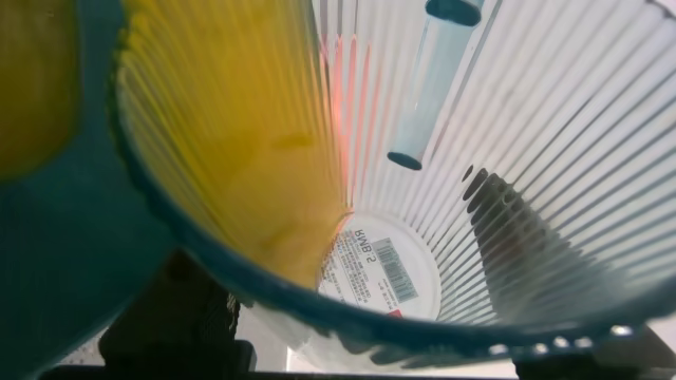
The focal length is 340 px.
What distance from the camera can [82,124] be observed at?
15.2cm

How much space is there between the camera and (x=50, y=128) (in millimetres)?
143

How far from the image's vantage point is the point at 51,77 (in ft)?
0.46

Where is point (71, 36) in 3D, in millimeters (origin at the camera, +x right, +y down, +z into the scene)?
(-110, -65, 141)

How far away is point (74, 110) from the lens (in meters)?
0.15

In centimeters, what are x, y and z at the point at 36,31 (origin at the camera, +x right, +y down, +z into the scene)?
(-11.6, -6.3, 13.1)

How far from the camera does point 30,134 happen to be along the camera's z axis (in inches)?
5.41

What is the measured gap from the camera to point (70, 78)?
0.474 feet

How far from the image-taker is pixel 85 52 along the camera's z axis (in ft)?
0.48

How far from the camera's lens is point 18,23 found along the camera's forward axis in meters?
0.13

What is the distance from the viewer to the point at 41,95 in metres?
0.14

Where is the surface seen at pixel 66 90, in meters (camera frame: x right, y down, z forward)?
(-0.115, -0.044, 0.144)
